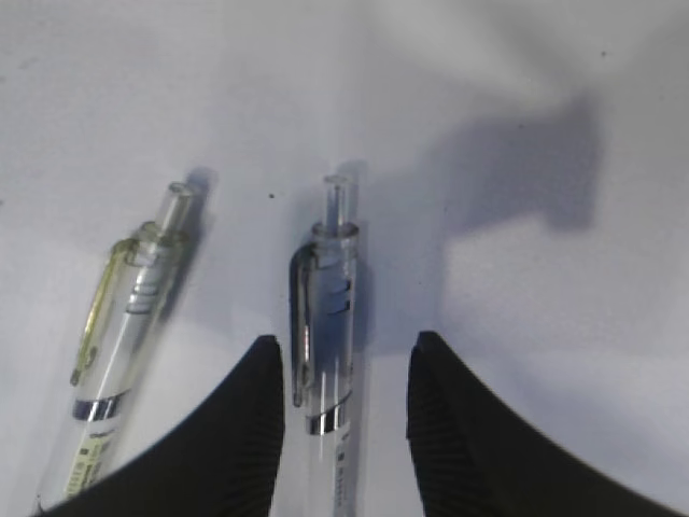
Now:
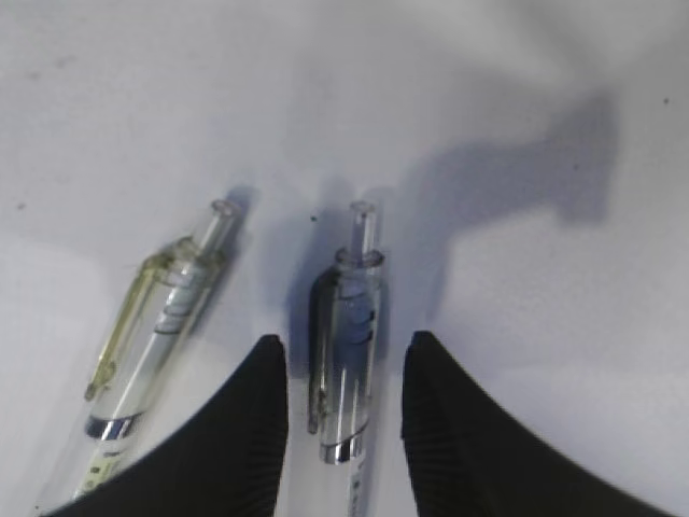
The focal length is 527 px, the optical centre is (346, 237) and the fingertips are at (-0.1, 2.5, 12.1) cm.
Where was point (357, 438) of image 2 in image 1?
[341, 409]
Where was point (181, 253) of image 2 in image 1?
[145, 235]
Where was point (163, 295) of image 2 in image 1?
[131, 276]
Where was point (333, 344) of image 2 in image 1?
[312, 316]
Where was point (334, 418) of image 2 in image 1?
[317, 389]
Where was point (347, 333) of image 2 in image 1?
[324, 304]
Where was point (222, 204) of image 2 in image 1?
[180, 186]
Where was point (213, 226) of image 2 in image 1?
[173, 207]
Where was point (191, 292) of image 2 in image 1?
[157, 271]
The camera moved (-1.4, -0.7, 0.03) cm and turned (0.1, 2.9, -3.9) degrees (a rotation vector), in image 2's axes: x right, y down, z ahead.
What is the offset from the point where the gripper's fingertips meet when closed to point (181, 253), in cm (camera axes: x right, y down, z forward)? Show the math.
Same point in image 1: (145, 235)
Lens distortion: small
With the camera's turn undone = (145, 235) rotated by (-0.1, -2.9, 3.9) degrees = (114, 221)
Shift in x = 114 - 181 = -67 px
Pixels from centre = 114 - 346 = -232 px
Depth = (focal length * move right - pixels from centre * move ahead) / shift = (527 * (-1.4) - (-232) * 0.03) / (-67) = (-737.8 - (-6.96)) / (-67) = -730.84 / (-67) = 10.9 cm
Right of the camera = (x - centre x) * depth / focal length = (181 - 346) * 10.9 / 527 = -3.4 cm
Down from the camera = (y - centre y) * depth / focal length = (253 - 237) * 10.9 / 527 = 0.3 cm
Offset = (right, down, depth) - fingertips = (-3.4, 0.3, 10.9) - (-0.1, 2.5, 12.1) = (-3.3, -2.2, -1.2) cm
Between the fingers? no
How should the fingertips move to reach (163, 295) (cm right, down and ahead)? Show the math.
Same point in image 1: (131, 276)
Lens distortion: small
With the camera's turn undone = (131, 276) rotated by (-0.1, -2.9, 3.9) degrees = (97, 262)
Shift in x = 97 - 163 = -66 px
Pixels from centre = 97 - 346 = -249 px
Depth = (focal length * move right - pixels from centre * move ahead) / shift = (527 * (-1.4) - (-249) * 0.03) / (-66) = (-737.8 - (-7.47)) / (-66) = -730.33 / (-66) = 11.1 cm
Right of the camera = (x - centre x) * depth / focal length = (163 - 346) * 11.1 / 527 = -3.9 cm
Down from the camera = (y - centre y) * depth / focal length = (295 - 237) * 11.1 / 527 = 1.2 cm
Offset = (right, down, depth) - fingertips = (-3.9, 1.2, 11.1) - (-0.1, 2.5, 12.1) = (-3.8, -1.3, -1.0) cm
Between the fingers? maybe
